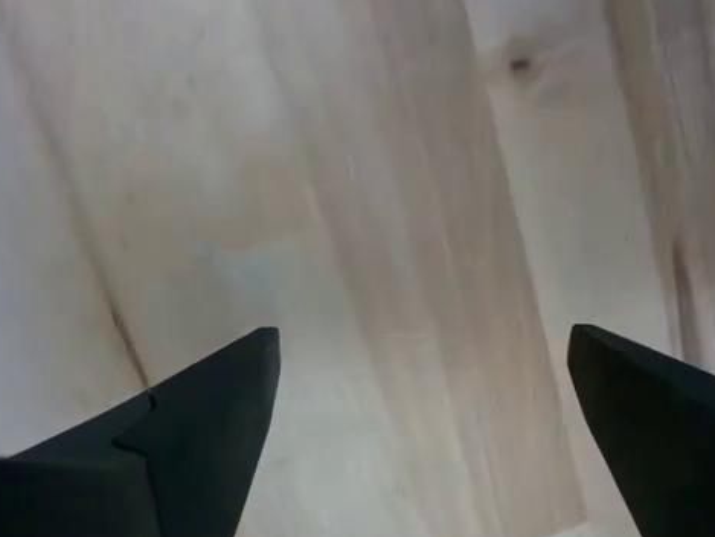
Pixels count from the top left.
**What distance separates the spot at (355, 466) from the camera? Reply in plain English.**
That's 0.126m.

**How far does the camera sit from the spot at (666, 498)? Reply in plain English.**
Approximately 0.078m.

**What distance is the spot at (209, 40) from the camera at? Reply in plain English.**
0.104m, roughly.

**Depth to the spot at (305, 440), please. Reply in plain English.**
0.123m or so.

